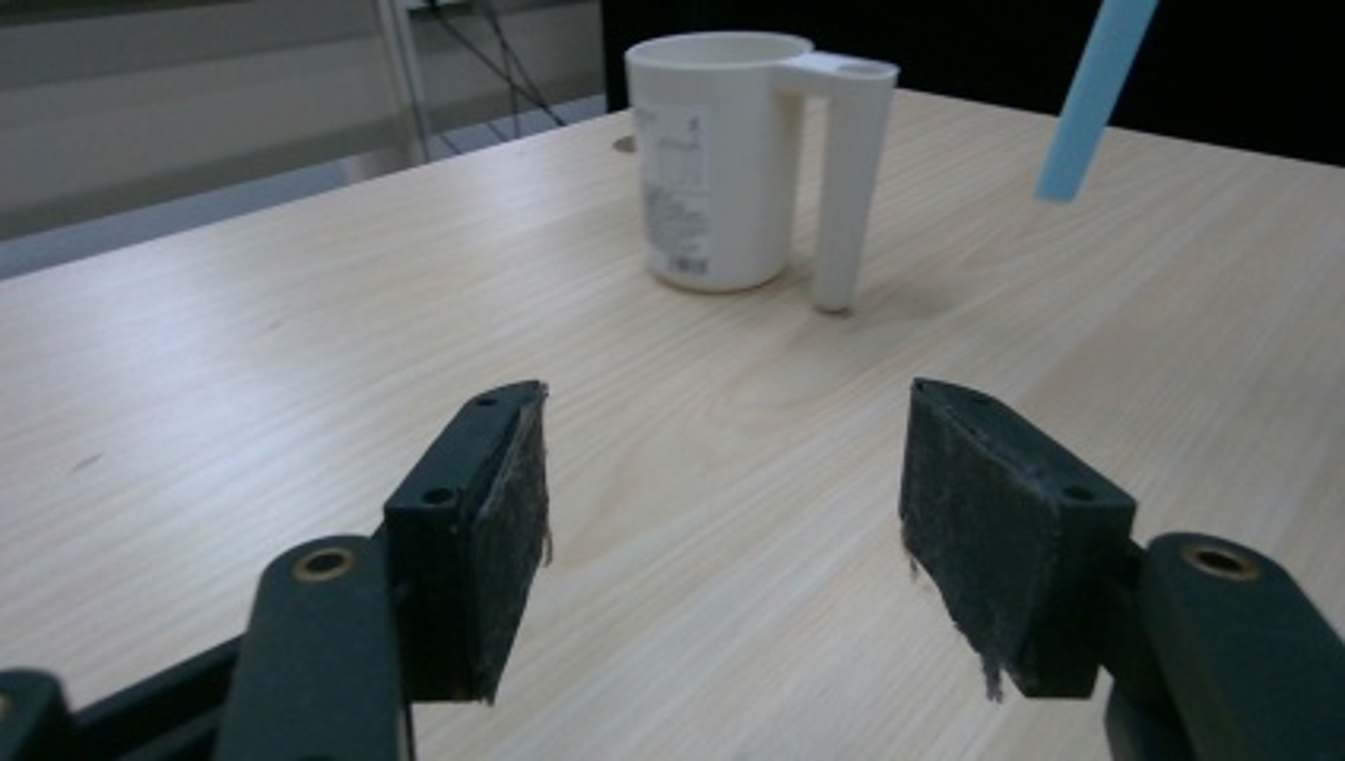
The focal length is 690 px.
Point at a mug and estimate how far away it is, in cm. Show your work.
Location: (721, 84)
Endpoints: (637, 147), (873, 182)
Span in pixels = sqrt((873 - 637)**2 + (182 - 147)**2) = 239 px
True span ~ 9.6 cm
Depth = focal length * true span / span in pixels = 690 * 9.6 / 239 = 27.7 cm
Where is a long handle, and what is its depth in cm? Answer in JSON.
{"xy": [851, 80], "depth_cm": 23.5}
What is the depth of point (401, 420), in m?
0.244
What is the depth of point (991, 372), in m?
0.259
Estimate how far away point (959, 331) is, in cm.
28.2
